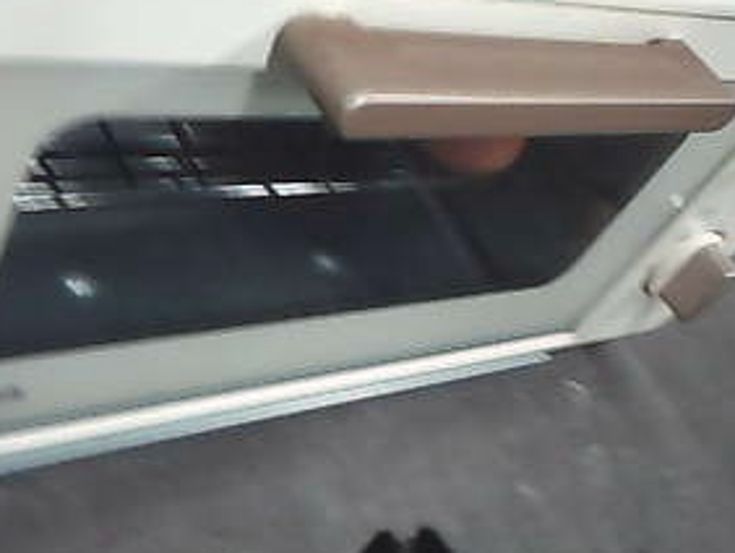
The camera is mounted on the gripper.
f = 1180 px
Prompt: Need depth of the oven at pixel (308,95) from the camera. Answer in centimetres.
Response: Looks like 24.5 cm.

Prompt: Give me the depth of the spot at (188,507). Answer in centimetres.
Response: Roughly 38.6 cm from the viewpoint.

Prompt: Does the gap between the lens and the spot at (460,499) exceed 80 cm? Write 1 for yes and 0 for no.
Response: 0

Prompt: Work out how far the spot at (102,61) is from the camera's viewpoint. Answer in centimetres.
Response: Somewhere near 22.9 cm.

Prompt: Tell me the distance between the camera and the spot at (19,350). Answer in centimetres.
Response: Approximately 30.5 cm.

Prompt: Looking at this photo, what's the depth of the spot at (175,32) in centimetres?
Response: I'd estimate 23.3 cm.

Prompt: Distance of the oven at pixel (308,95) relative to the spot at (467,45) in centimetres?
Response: Close to 4.3 cm.

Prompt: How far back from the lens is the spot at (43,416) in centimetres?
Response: Somewhere near 33.6 cm.

